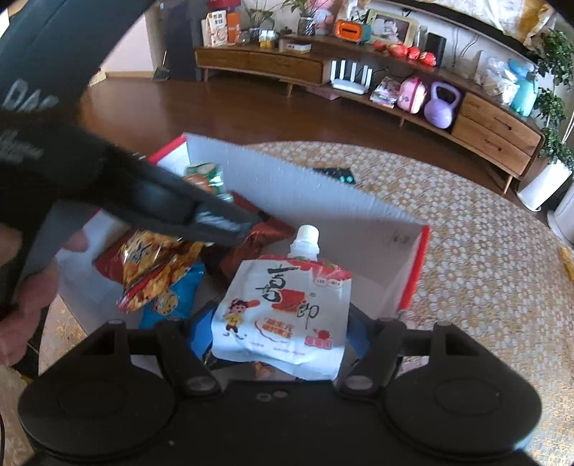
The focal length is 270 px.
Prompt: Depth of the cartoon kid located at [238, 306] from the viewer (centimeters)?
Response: 12.6 cm

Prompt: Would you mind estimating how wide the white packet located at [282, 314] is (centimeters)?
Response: 6.2 cm

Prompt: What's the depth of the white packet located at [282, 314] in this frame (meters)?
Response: 0.123 m

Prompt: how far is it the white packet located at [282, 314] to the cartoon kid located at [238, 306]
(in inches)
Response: 0.9 in

